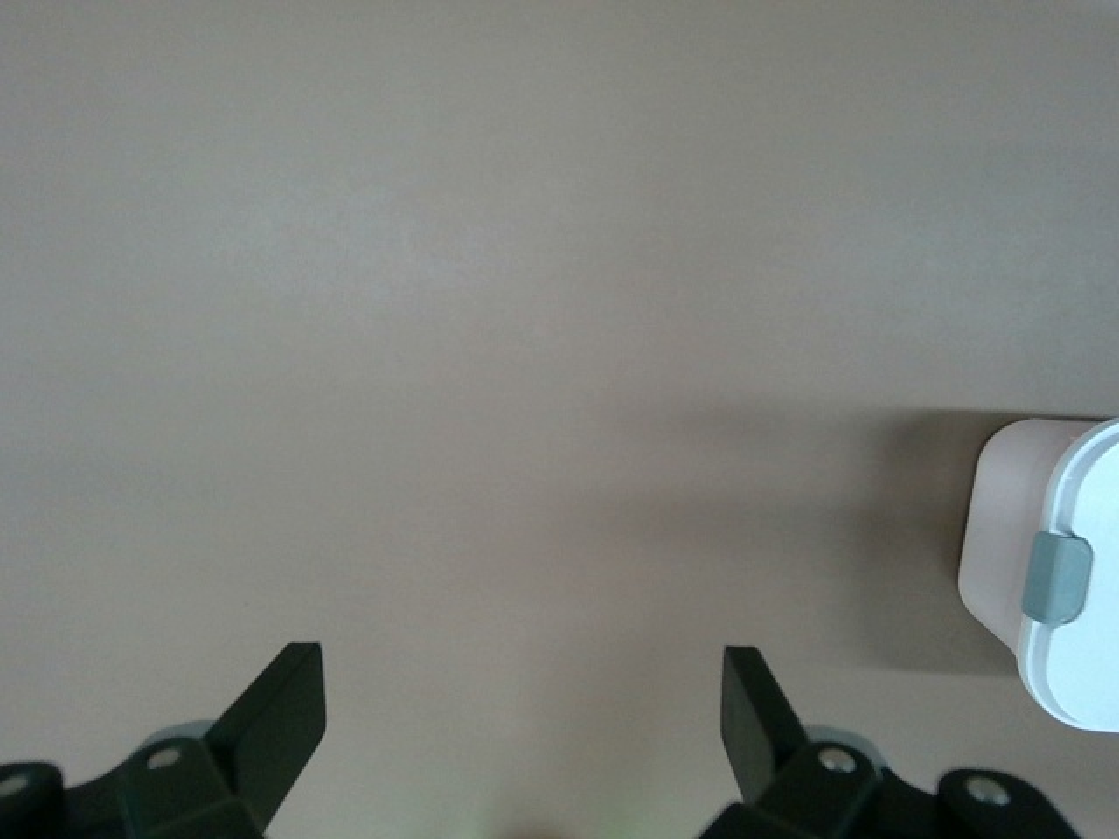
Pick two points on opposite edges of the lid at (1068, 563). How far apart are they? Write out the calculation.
Physical span ≈ 20.0 cm
Endpoints: (1068, 451), (1068, 722)
Span in the image = 722 - 451 = 271 px
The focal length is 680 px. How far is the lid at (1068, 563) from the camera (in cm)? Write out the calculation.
Distance from the camera = focal length * physical span / span in the image = 680 * 20.0 / 271 = 50.2 cm
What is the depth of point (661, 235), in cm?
58.5
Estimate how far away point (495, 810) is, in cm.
66.7
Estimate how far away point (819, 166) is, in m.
0.576
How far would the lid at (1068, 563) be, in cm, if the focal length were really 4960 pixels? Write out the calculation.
Distance from the camera = focal length * physical span / span in the image = 4960 * 20.0 / 271 = 366.1 cm
